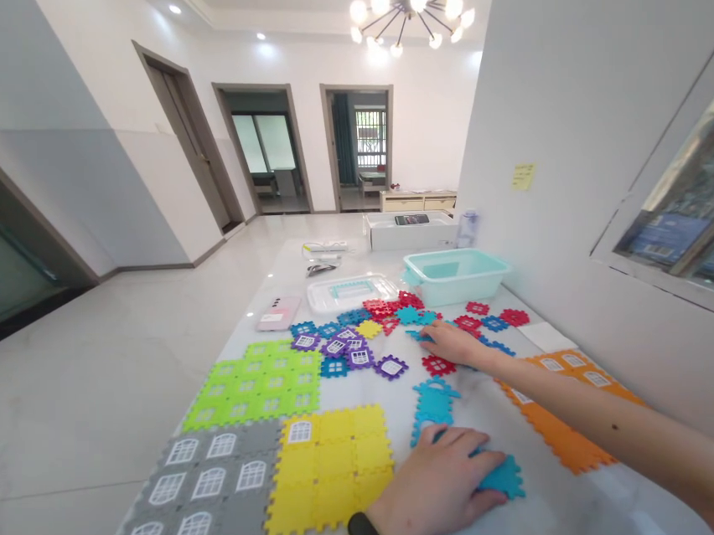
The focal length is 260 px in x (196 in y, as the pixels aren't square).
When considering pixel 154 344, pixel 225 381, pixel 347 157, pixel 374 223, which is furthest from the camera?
pixel 347 157

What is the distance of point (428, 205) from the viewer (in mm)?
3905

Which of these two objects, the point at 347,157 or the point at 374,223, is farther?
the point at 347,157

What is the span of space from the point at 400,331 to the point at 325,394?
21.5cm

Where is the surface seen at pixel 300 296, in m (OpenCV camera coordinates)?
(-0.148, 0.105, 0.724)

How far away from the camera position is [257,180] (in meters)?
6.042

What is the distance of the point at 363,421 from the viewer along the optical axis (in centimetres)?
37.9

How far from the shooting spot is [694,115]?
0.917 ft

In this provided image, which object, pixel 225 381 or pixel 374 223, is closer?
pixel 225 381

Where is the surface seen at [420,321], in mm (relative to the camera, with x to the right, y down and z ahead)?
(150, 164, 582)

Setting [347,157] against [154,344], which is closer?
[154,344]

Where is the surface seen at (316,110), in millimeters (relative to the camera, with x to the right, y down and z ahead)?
(-479, -2593, 3362)

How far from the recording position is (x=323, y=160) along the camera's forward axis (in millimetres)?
3895

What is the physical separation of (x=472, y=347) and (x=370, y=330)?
23.0 centimetres

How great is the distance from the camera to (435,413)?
376mm

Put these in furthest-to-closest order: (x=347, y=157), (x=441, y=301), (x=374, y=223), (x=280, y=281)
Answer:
(x=347, y=157), (x=374, y=223), (x=280, y=281), (x=441, y=301)

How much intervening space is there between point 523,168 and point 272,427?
84.6cm

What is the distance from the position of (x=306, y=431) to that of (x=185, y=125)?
12.072 feet

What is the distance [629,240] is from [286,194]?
7865mm

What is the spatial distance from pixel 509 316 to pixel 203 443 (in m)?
0.634

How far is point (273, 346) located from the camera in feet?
1.834

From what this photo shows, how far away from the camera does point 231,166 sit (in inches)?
141.70

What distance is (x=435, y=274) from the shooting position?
2.407 feet
